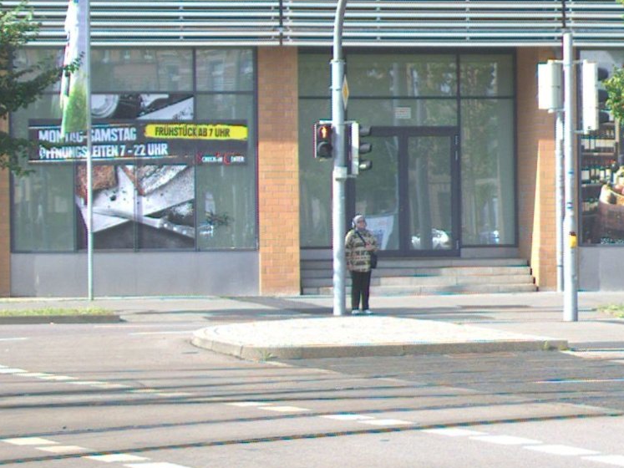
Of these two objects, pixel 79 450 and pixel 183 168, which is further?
pixel 183 168

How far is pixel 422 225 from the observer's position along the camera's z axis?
56.3 metres

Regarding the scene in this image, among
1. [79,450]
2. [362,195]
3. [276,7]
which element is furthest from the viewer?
[276,7]

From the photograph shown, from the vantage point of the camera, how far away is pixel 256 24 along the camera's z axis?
53197 millimetres

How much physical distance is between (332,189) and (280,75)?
3.24m

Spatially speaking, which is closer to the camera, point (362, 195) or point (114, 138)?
point (362, 195)

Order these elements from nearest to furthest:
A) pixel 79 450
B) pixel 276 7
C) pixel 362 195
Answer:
pixel 79 450 < pixel 362 195 < pixel 276 7

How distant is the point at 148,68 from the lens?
176 feet

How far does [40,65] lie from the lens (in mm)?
53384

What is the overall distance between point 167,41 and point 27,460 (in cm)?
3767

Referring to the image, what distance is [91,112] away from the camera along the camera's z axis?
50.8m

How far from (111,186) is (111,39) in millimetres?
3410

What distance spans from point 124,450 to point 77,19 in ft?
121

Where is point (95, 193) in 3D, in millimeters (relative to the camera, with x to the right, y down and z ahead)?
(-4009, -748, 53578)

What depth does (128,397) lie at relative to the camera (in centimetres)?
2139

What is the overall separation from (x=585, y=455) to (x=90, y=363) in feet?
37.1

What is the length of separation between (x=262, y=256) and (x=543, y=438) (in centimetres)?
3702

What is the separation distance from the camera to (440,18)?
5352 cm

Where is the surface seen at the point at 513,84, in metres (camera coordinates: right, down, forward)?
(3.97, -2.93, 56.54)

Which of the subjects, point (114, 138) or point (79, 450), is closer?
point (79, 450)

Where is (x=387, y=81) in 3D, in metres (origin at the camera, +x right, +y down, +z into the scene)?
(1.47, -2.98, 56.23)

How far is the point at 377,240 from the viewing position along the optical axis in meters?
45.7

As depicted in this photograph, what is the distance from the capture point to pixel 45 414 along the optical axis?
19417 millimetres
